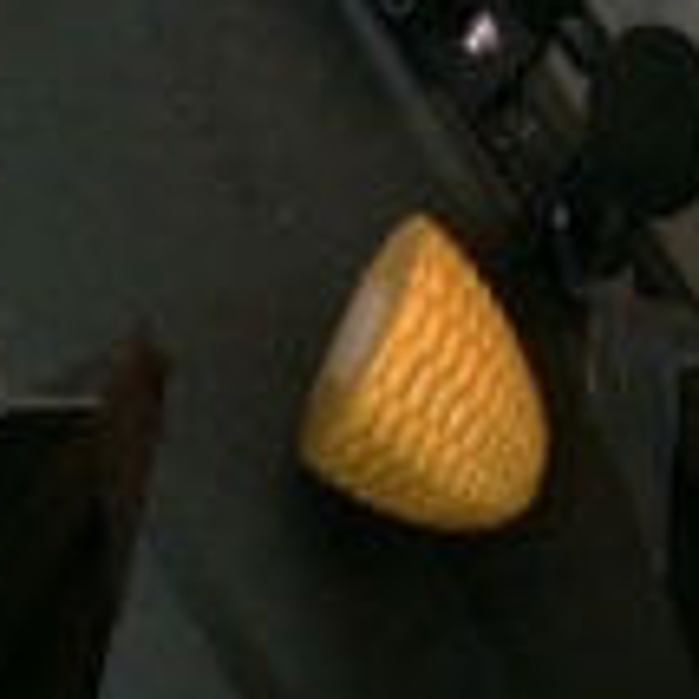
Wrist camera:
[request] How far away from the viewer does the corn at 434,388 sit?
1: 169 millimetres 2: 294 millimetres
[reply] 1
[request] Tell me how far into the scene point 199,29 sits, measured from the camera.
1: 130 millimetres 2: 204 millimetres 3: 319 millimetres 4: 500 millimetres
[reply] 2
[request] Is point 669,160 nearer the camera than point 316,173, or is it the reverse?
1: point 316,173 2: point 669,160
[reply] 2
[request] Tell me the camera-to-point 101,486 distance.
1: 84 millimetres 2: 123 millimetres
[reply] 2
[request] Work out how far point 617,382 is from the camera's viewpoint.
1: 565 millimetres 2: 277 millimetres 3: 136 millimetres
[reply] 3
